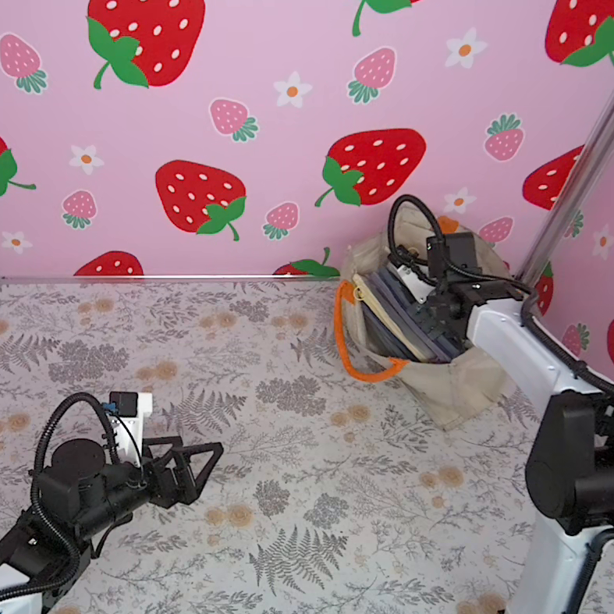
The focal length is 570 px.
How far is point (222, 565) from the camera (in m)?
0.862
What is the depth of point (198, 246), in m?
1.203
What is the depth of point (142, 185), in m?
1.101
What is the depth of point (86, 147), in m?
1.034
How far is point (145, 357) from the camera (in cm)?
111.2
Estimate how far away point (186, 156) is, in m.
1.059
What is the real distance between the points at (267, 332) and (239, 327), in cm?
5.8
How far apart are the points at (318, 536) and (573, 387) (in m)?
0.467
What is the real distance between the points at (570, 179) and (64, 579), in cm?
110.2
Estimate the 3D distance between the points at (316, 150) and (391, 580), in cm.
73.5
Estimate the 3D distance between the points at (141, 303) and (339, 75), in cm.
58.0
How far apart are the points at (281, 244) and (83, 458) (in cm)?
73.3
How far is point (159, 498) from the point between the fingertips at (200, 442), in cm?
10.6
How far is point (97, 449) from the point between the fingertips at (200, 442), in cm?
18.4
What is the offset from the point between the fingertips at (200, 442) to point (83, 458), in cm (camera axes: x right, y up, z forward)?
-11.7, 1.3, -16.0
